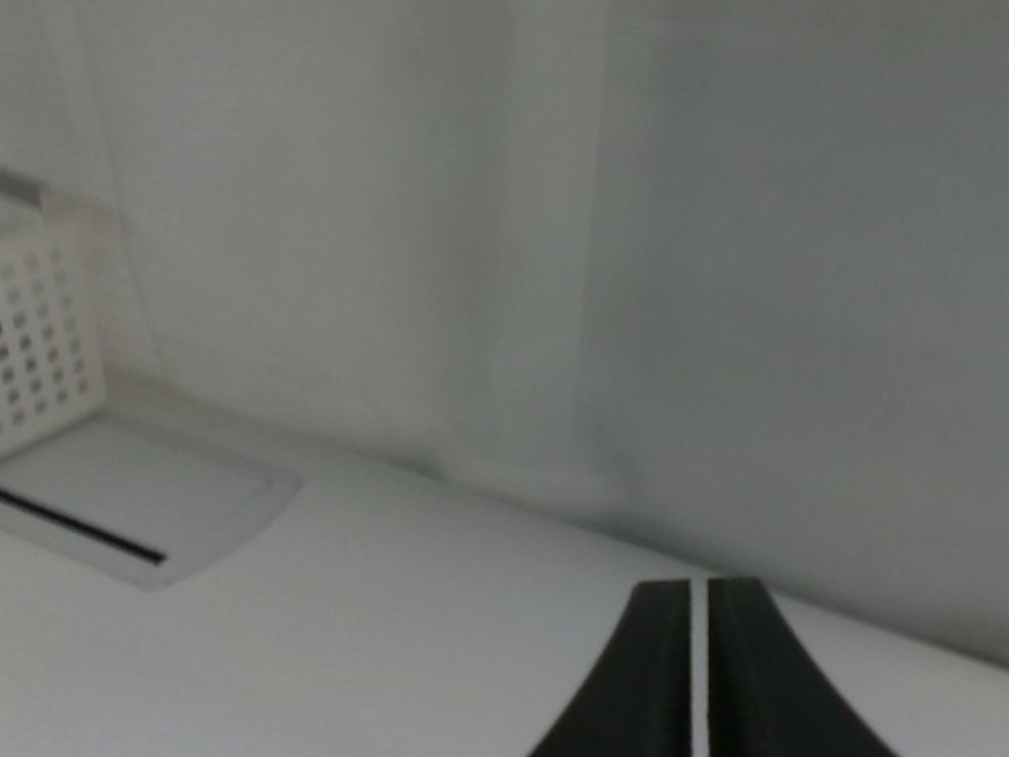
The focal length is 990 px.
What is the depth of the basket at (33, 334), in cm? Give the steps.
Actual size ≈ 18.3 cm
Edge pixels: (36, 183), (36, 439)
Apparent size = 439 - 183 = 256 px
Distance from the camera = focal length × actual size / apparent size = 990 × 18.3 / 256 = 70.8 cm
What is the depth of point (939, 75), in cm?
46.0
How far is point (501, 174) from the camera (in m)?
0.56
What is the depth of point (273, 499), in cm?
64.9
